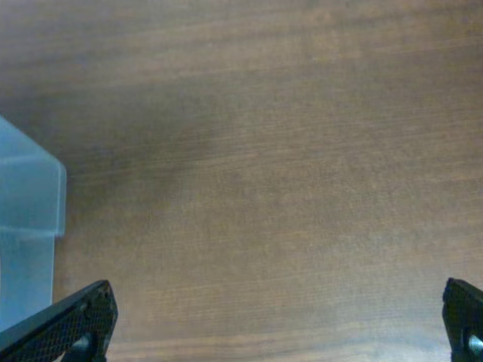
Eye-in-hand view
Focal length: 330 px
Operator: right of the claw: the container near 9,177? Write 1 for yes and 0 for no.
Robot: 0
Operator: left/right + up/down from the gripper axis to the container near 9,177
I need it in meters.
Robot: left: 0.229m / down: 0.044m
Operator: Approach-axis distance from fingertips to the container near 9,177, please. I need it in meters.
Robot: approx. 0.183m
